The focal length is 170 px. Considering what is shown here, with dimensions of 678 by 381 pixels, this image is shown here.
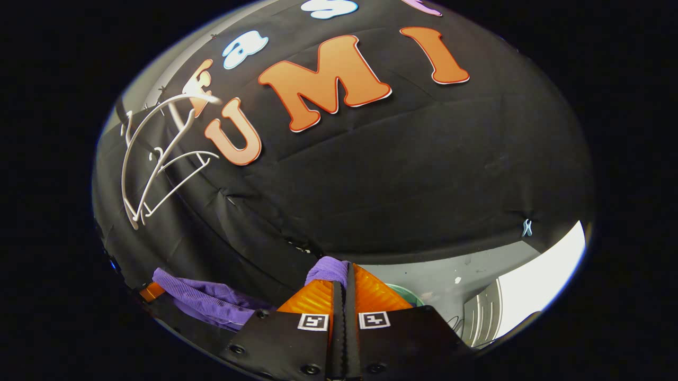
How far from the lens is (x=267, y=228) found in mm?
1064

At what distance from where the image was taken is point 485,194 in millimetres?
604

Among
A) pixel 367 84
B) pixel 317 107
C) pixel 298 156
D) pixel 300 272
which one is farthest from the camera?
pixel 300 272

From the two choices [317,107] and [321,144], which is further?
[321,144]

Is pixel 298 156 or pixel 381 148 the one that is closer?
pixel 381 148

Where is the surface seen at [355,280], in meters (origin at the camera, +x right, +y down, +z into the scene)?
(0.011, 0.069, 0.106)

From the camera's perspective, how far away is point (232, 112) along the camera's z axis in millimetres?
514

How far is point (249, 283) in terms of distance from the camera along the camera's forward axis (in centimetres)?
91.0

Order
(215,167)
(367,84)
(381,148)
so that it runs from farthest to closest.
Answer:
(215,167) > (381,148) > (367,84)

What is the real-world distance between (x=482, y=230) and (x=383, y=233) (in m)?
0.671

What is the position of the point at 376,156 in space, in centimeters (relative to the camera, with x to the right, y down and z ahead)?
(13.4, -15.9, 59.6)

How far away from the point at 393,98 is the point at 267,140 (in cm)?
50.2

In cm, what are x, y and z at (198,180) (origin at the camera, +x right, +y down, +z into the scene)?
(-90.4, -10.1, 79.7)

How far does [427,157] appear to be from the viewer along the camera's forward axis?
0.564 metres

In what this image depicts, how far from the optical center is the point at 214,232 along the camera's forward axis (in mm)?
856

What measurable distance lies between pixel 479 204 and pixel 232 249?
1511mm

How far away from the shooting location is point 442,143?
0.513 metres

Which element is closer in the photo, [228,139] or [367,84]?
[367,84]

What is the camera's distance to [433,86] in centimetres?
38.7

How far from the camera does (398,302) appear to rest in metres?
0.075

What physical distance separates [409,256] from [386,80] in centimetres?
117.2

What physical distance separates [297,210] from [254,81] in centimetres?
73.8

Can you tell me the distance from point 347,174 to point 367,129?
0.718 ft
